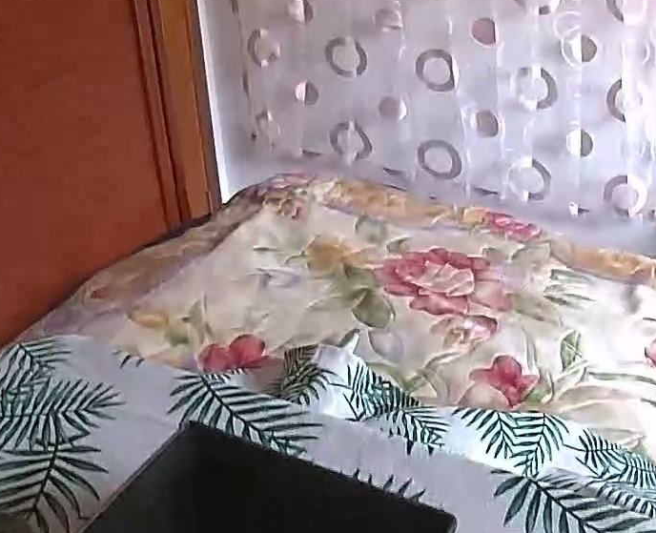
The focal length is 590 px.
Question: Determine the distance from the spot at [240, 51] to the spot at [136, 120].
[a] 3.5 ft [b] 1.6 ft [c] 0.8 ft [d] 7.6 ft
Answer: a

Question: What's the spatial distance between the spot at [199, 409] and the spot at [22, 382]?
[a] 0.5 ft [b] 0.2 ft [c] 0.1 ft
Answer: a

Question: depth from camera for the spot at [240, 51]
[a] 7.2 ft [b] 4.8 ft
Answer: a

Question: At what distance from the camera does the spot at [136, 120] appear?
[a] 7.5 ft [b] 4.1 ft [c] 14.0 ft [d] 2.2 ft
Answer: b

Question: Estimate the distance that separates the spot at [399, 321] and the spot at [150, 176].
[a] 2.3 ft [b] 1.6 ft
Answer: a

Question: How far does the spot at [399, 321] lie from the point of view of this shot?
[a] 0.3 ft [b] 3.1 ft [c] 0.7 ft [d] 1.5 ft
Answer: b

